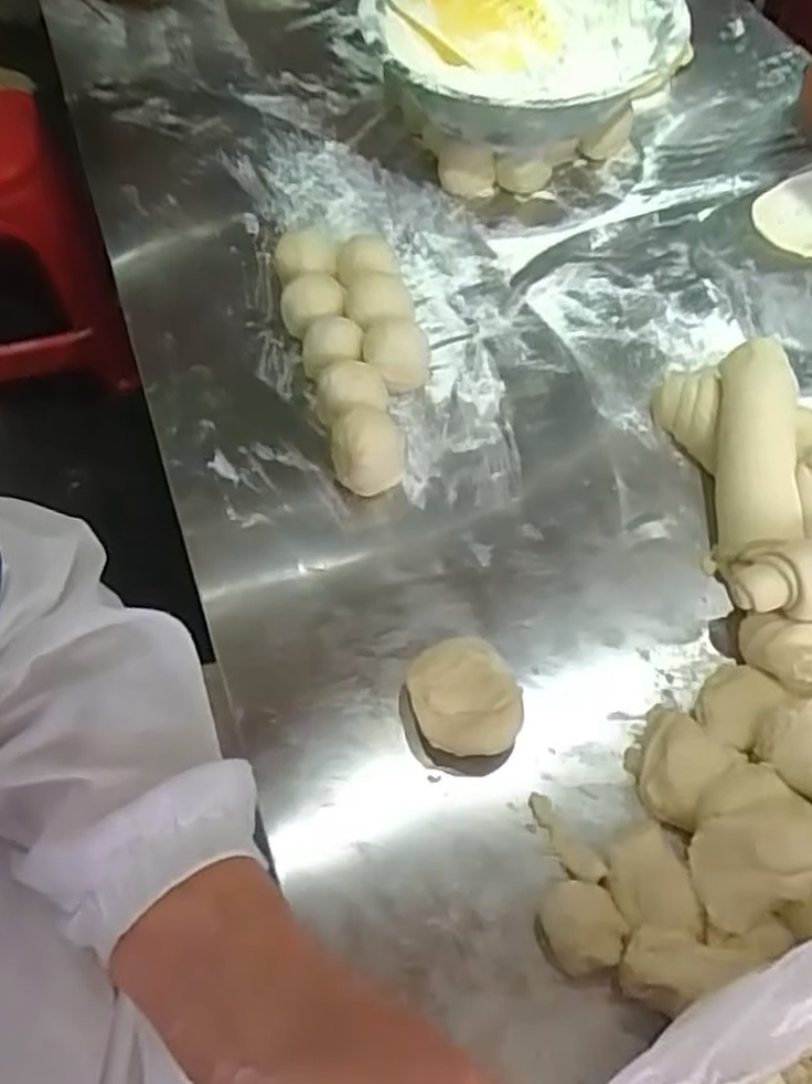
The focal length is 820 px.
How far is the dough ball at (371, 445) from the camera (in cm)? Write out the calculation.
Opposite edges: (367, 405), (367, 497)
Actual span ≈ 6.7 cm
Span in the image = 497 - 405 = 92 px
Depth = focal length · actual span / span in the image = 820 · 6.7 / 92 = 59.7 cm
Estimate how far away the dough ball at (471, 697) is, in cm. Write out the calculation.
Opposite edges: (464, 636), (464, 758)
Actual span ≈ 7.4 cm
Span in the image = 758 - 636 = 122 px
Depth = focal length · actual span / span in the image = 820 · 7.4 / 122 = 49.7 cm
